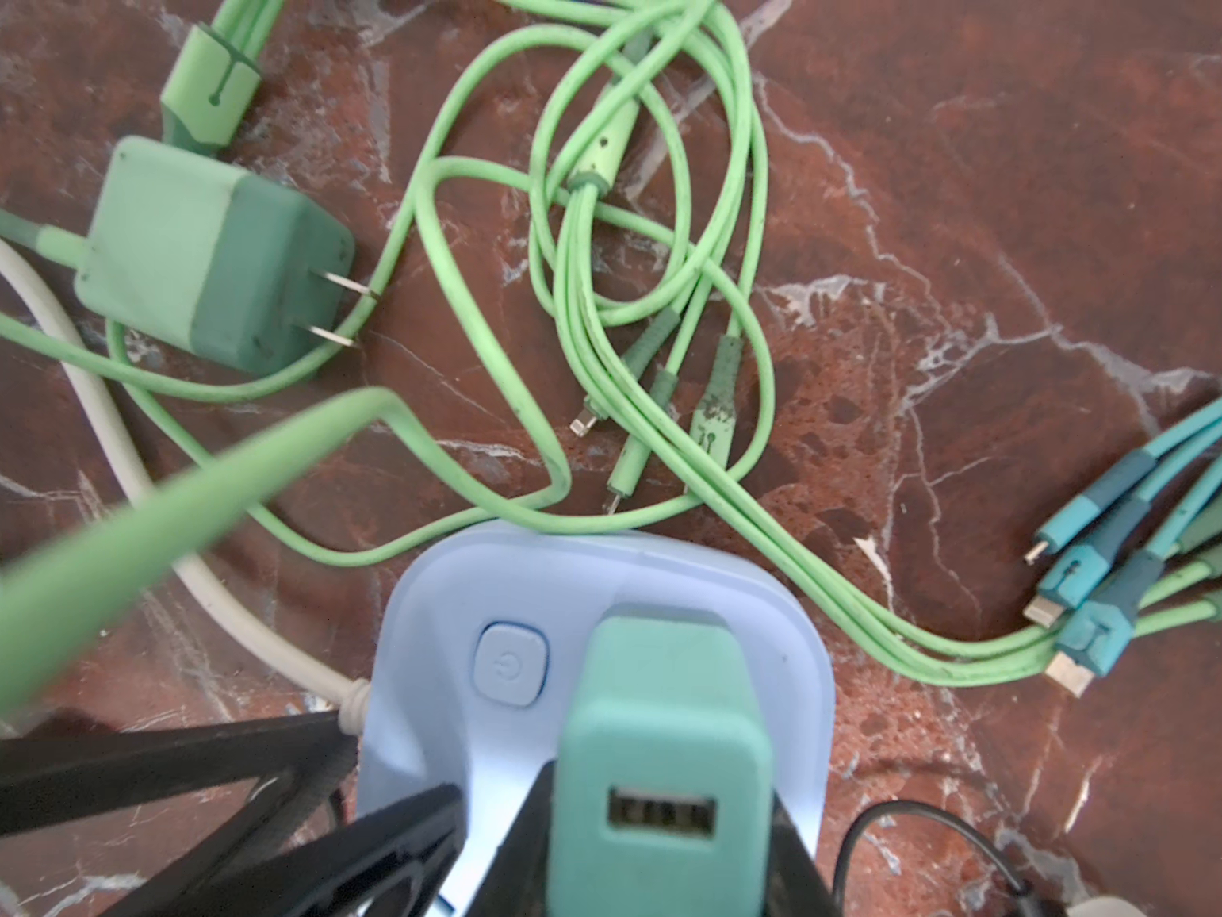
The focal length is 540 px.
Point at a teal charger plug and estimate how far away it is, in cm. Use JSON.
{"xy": [665, 751], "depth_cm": 6.3}
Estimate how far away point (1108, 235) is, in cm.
13.8
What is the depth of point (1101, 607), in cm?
12.6
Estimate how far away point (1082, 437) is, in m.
0.139
